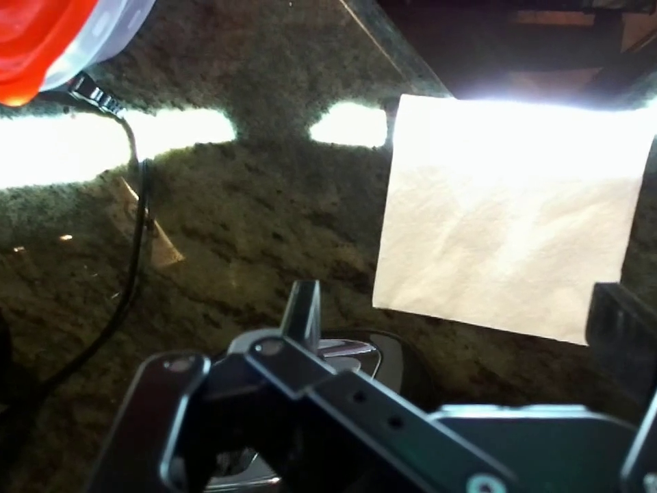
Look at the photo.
Prompt: Of the spot at (64, 357) and the toaster at (388, 357), is the latter farther from the camera? Write 1 for yes and 0 for no.
Response: 0

Prompt: By what amount is the spot at (148, 269) deeper than the spot at (607, 227)? In cm, please. Round it.
Response: Approx. 9 cm.

Prompt: How far is the red-lidded container at (18, 41) from where the picture was taken? In cm, please. Round it.
Response: Approx. 29 cm.

